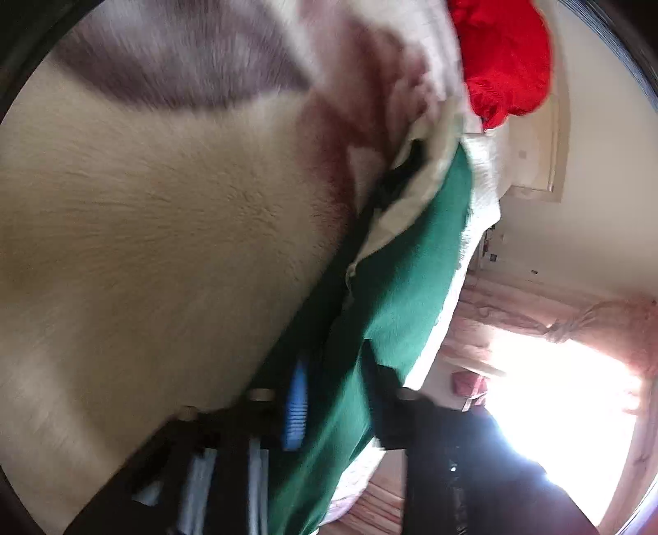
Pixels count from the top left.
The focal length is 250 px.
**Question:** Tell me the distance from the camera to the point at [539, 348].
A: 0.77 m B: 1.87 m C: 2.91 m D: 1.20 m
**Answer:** D

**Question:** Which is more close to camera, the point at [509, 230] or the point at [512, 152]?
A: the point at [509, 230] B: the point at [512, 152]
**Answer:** B

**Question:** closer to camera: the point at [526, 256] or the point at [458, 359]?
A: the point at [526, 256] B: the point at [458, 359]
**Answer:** B

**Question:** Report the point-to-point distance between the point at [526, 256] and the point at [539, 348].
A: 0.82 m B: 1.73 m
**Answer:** A

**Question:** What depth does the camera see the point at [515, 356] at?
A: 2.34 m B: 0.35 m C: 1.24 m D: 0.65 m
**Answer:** C

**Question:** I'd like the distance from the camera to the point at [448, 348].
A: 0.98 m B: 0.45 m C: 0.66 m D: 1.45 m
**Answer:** D

